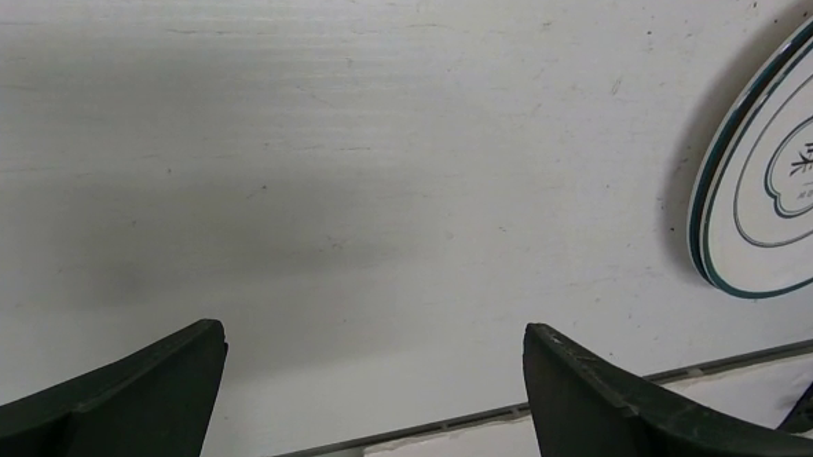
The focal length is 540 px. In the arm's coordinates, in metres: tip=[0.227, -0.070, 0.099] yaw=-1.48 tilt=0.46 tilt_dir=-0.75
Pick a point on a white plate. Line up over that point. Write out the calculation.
White plate: at (765, 203)
Going straight down, the gripper lands at: (301, 201)
Gap right in the image ≈ 0.264 m
Gap up in the image ≈ -0.039 m
Image right, in the arm's axes = (cos(yaw), sin(yaw)) = (cos(-1.48), sin(-1.48)) = (0.091, -0.996)
Image up, in the arm's axes = (-sin(yaw), cos(yaw)) = (0.996, 0.091)
Move = gap right · image right + gap up · image up = 0.264 · (0.091, -0.996) + (-0.039) · (0.996, 0.091) = (-0.015, -0.266) m
Goal = tip + move = (0.227, -0.070) + (-0.015, -0.266) = (0.212, -0.336) m
Distance to move = √((-0.015)² + (-0.266)²) = 0.266 m
Lined up to begin with (within 0.02 m)? 0.266 ≥ 0.02, so no
